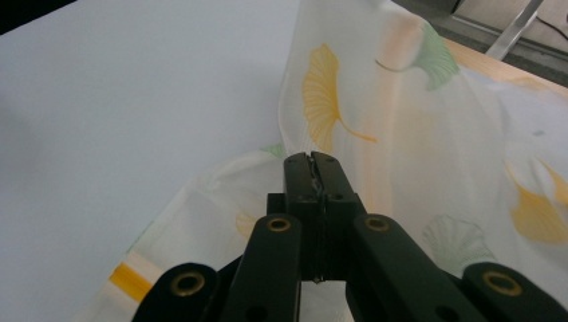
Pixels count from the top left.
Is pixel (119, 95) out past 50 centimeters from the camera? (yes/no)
no
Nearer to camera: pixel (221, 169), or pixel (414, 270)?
Of the two, pixel (221, 169) and pixel (414, 270), the one nearest the camera is pixel (414, 270).
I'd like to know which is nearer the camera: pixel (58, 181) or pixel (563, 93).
In the depth comparison of pixel (58, 181) and pixel (563, 93), the closer one is pixel (58, 181).
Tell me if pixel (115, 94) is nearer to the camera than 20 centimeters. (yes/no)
no
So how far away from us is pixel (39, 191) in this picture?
Along the camera's viewing axis, pixel (39, 191) is 21.6 centimeters out.
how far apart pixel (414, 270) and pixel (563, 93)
Pixel (414, 270) and pixel (563, 93) are 33.5 centimeters apart.
